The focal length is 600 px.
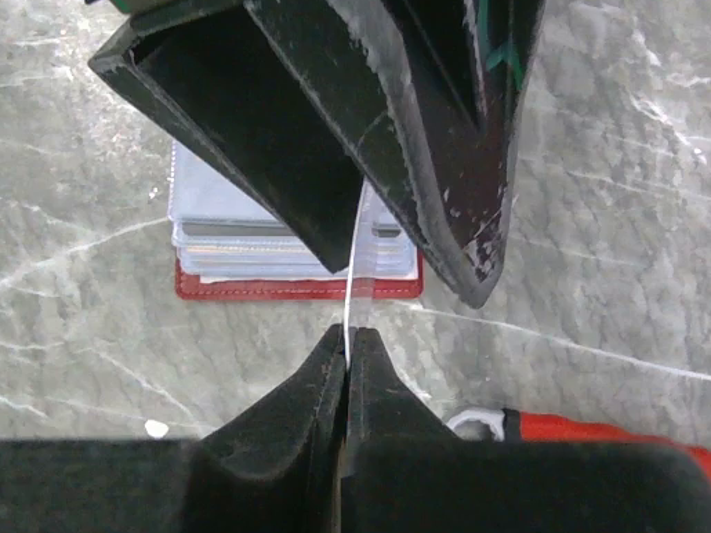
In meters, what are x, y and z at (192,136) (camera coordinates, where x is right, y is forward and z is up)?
(-0.037, 0.137, 0.030)

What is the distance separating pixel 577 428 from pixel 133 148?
0.227 m

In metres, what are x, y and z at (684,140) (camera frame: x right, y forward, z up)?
(0.146, 0.261, 0.056)

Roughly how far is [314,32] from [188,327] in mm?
203

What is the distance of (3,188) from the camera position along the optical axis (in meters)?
0.254

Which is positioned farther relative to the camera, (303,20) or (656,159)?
(656,159)

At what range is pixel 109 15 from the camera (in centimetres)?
24.8

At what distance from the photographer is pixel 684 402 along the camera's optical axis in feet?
0.895

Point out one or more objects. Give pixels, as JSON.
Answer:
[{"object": "red-handled wrench", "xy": [608, 435]}]

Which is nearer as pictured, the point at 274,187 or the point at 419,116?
the point at 419,116

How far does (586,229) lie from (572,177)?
2.4 cm

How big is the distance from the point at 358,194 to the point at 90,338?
0.159m

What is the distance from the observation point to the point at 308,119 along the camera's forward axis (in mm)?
150

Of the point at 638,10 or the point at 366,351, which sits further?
the point at 638,10

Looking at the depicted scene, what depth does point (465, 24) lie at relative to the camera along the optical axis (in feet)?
0.324

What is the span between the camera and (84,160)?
25.4 centimetres

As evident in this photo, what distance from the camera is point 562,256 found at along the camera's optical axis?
264mm

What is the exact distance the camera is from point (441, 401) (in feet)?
0.882
